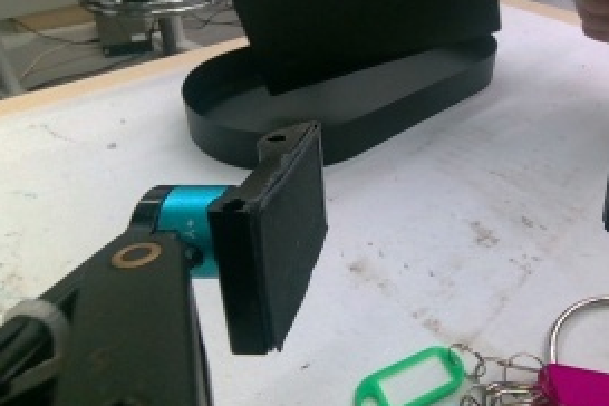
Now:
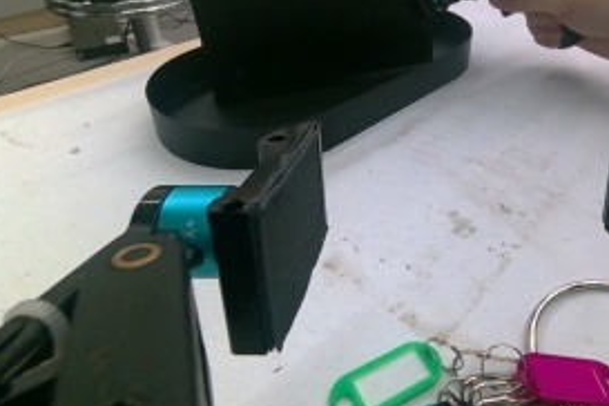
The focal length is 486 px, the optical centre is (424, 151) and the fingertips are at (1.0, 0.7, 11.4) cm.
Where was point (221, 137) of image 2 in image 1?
[251, 137]
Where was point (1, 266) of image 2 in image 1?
[43, 253]
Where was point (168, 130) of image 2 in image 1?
[200, 129]
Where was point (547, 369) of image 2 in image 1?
[567, 380]
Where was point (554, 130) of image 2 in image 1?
[576, 146]
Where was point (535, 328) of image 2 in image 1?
[555, 339]
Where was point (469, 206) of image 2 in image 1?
[492, 217]
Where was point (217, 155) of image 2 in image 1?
[246, 155]
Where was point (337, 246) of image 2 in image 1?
[363, 250]
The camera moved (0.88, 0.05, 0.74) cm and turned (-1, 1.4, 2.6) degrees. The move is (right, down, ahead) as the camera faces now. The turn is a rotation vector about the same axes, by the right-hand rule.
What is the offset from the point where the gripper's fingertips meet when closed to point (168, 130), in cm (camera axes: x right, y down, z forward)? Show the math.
In image 1: (200, 129)
Lens distortion: small, but the point shifts too little to triangulate reliably
Estimated depth ≈ 30.7 cm
Right of the camera = (x - centre x) * depth / focal length = (168 - 424) * 30.7 / 486 = -16.2 cm
Down from the camera = (y - centre y) * depth / focal length = (130 - 151) * 30.7 / 486 = -1.3 cm
From the fingertips = (right, down, depth) - fingertips = (-16.2, -1.3, 30.7) - (1.0, 0.7, 11.4) = (-17.2, -2.0, 19.3) cm
Would closing now pinch that exact spot? no
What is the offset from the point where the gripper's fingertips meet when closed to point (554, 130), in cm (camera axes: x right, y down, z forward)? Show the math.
In image 1: (576, 146)
Lens distortion: small
With the camera's turn undone = (576, 146) rotated by (1, -1.4, -2.6) degrees = (563, 131)
Parallax in x = 563 - 554 = 9 px, too small to triangulate
Estimated depth ≈ 36.7 cm
Right of the camera = (x - centre x) * depth / focal length = (554 - 424) * 36.7 / 486 = 9.8 cm
Down from the camera = (y - centre y) * depth / focal length = (130 - 151) * 36.7 / 486 = -1.6 cm
From the fingertips = (right, down, depth) - fingertips = (9.8, -1.6, 36.7) - (1.0, 0.7, 11.4) = (8.8, -2.3, 25.3) cm
Would closing now pinch that exact spot? no
